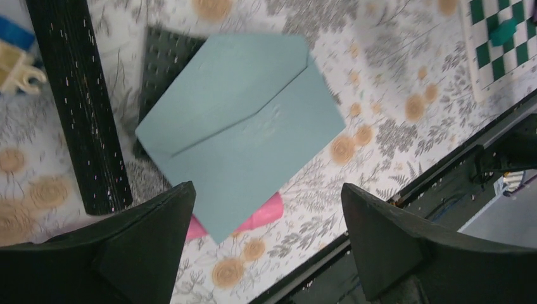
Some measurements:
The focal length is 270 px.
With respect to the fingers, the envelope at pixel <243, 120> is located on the left.
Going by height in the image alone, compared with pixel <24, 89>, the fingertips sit lower.
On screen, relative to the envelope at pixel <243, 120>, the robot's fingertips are lower.
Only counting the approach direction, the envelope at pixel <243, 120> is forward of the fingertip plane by 125 mm.
